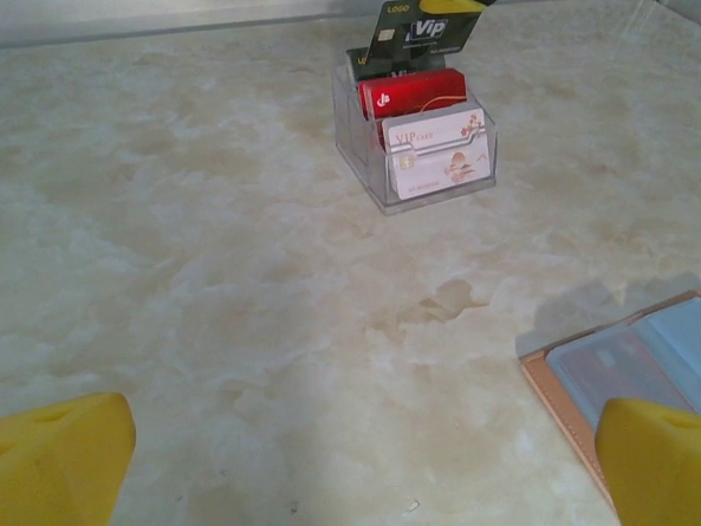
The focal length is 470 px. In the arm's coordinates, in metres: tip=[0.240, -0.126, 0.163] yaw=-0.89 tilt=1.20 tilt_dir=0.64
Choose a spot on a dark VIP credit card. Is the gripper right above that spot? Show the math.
Dark VIP credit card: pixel (416, 31)
Where the gripper would land: below the picture
Offset right in the picture ≈ 0.041 m
Offset up in the picture ≈ 0.305 m
Picture right, in the arm's axes = (cos(yaw), sin(yaw)) = (cos(-0.89), sin(-0.89)) = (0.629, -0.777)
Picture up, in the arm's axes = (-sin(yaw), cos(yaw)) = (0.777, 0.629)
Move = offset right × picture right + offset up × picture up = 0.041 × (0.629, -0.777) + 0.305 × (0.777, 0.629) = (0.263, 0.160) m
New position = tip + move = (0.240, -0.126) + (0.263, 0.160) = (0.503, 0.034) m
Distance to move = √(0.263² + 0.160²) = 0.308 m
Lined up (within 0.02 m)? 0.308 ≥ 0.02, so no
